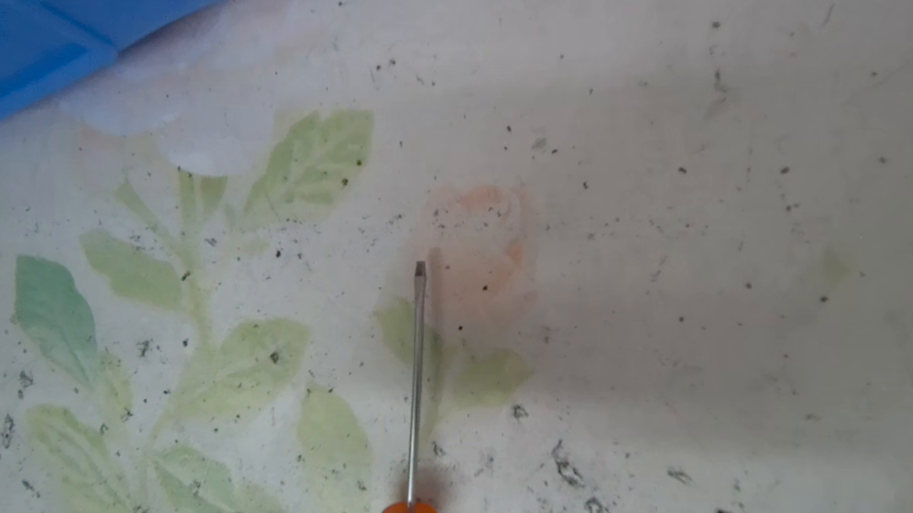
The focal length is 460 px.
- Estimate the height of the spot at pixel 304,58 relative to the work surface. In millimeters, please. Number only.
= 0
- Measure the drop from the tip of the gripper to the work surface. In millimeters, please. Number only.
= 54
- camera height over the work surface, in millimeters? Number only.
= 144
